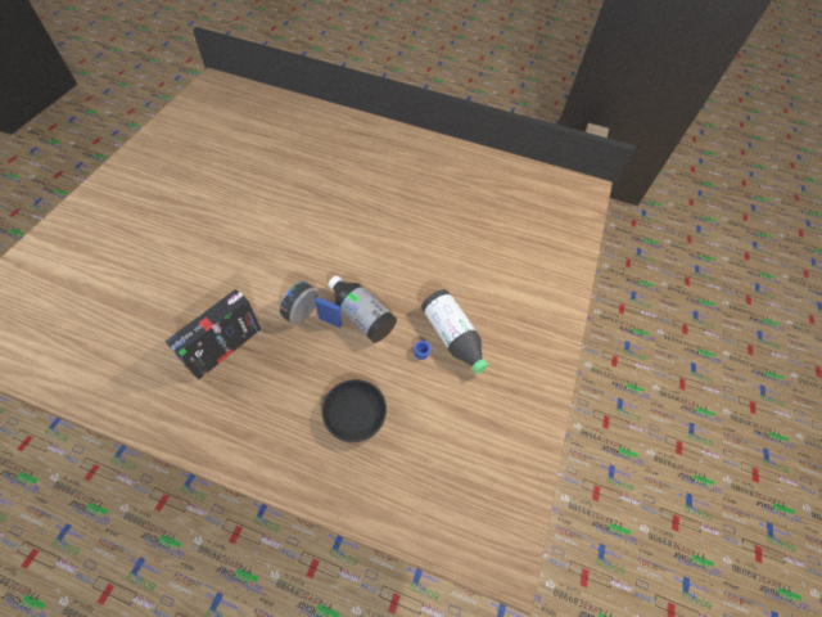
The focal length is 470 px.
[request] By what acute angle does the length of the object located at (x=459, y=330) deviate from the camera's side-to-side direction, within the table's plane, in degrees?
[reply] 61 deg
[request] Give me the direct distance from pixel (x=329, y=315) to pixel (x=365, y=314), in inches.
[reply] 3.1 in
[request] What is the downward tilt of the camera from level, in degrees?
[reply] 58 deg
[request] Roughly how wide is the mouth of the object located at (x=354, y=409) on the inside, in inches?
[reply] 4.3 in
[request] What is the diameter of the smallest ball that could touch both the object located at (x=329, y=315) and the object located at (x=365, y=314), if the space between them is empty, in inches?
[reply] 0.3 in
